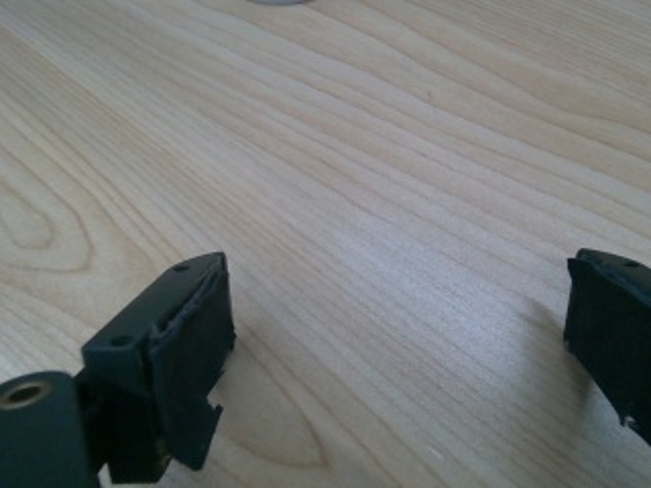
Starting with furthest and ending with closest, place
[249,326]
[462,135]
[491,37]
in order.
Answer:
[491,37]
[462,135]
[249,326]

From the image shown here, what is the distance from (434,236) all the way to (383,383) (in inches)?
1.57

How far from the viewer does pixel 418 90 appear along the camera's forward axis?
140 mm

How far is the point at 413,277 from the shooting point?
4.28 inches

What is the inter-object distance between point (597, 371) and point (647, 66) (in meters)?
0.119

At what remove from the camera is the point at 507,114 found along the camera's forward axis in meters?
0.133

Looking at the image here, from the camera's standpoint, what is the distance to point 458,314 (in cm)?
10.3

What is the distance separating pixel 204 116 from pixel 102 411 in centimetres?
10.0

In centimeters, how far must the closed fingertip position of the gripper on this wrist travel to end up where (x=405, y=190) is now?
2.4

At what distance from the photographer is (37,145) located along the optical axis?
0.139 meters

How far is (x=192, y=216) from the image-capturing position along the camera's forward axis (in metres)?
0.122

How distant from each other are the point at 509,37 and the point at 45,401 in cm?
16.5

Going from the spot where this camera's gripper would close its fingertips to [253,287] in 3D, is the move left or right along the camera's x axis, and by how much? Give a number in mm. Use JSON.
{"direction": "left", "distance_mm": 36}

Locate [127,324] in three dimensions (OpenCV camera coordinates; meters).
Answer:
(-0.028, 0.011, 0.065)

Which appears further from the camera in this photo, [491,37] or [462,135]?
[491,37]

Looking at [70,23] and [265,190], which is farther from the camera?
[70,23]

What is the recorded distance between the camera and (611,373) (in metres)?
0.072

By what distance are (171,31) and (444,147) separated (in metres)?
0.107

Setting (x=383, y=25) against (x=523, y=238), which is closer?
(x=523, y=238)

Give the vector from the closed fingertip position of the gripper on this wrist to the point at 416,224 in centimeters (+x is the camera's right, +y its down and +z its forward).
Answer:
(0.6, -1.2, 0.5)

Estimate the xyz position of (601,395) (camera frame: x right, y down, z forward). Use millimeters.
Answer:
(60, 33, 92)

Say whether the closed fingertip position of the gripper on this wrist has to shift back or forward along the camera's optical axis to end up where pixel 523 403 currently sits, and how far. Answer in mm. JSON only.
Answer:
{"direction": "back", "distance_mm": 19}

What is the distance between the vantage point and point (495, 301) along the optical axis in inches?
4.09

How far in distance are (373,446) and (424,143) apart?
3.30 inches

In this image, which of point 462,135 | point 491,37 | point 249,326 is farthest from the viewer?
point 491,37

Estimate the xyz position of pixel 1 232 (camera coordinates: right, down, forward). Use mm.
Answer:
(-86, -3, 124)

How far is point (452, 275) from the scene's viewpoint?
10.8 cm
